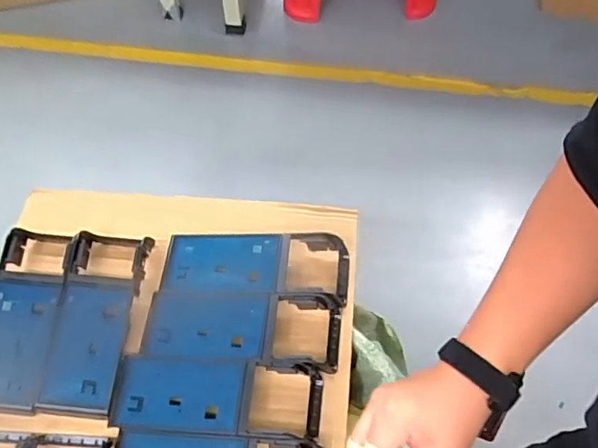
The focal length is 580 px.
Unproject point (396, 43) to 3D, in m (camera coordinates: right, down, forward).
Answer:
(0.270, -0.489, 1.616)

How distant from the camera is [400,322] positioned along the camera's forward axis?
41.27 inches

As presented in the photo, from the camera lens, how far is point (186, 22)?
145.8 centimetres

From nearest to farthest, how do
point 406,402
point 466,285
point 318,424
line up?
1. point 406,402
2. point 318,424
3. point 466,285

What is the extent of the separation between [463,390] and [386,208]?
2.608ft

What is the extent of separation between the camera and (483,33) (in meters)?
1.721

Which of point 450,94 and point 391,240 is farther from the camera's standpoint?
point 450,94

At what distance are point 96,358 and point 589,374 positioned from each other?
2.622ft

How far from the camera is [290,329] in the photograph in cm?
62.1

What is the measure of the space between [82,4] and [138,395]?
1.172 meters

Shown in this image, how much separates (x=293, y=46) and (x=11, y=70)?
2.212 ft

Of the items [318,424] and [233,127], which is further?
[233,127]

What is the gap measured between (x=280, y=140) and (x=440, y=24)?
69.0 centimetres

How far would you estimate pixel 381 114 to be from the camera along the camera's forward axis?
1.306 metres

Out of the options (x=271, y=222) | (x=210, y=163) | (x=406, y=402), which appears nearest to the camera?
(x=406, y=402)

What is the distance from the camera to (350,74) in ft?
4.465

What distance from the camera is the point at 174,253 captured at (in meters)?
0.659

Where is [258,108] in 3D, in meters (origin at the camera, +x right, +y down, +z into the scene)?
(-0.086, -0.246, 1.276)

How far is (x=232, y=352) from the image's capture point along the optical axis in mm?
589

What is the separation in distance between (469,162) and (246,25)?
2.092 feet

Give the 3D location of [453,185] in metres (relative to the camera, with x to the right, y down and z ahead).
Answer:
(0.331, -0.080, 1.225)

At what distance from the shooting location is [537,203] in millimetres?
440
